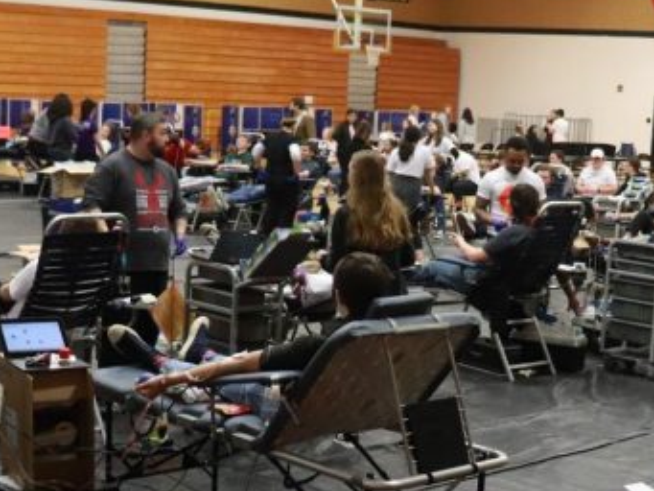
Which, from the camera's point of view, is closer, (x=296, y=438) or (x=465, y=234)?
(x=296, y=438)

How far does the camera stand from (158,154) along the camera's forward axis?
7.02 m

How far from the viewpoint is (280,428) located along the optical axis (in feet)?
14.0

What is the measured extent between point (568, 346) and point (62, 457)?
4.32 meters

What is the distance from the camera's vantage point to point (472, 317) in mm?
4782

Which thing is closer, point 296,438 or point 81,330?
point 296,438

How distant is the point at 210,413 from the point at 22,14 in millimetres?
19845

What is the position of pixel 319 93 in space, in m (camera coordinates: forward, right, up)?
(28.34, -0.13, 3.14)

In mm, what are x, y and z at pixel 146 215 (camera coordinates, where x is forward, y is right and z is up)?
(6711, -879, 140)

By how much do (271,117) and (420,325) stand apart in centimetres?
2239

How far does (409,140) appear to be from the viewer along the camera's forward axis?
1237 centimetres

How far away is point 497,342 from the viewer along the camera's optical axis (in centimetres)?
806

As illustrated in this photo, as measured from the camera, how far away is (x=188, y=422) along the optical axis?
520 centimetres

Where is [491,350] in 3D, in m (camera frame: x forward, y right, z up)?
(8.37, 1.04, -0.66)

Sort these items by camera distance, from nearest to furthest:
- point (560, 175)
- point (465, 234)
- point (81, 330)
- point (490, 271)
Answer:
point (81, 330), point (490, 271), point (465, 234), point (560, 175)

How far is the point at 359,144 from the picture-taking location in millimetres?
16651

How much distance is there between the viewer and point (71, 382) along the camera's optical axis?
4.71 metres

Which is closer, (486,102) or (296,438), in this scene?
(296,438)

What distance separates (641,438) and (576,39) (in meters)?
22.1

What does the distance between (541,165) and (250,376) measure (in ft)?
31.7

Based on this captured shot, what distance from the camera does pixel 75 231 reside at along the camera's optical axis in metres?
5.85

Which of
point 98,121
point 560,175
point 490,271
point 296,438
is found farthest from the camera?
point 98,121

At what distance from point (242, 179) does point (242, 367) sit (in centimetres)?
1105
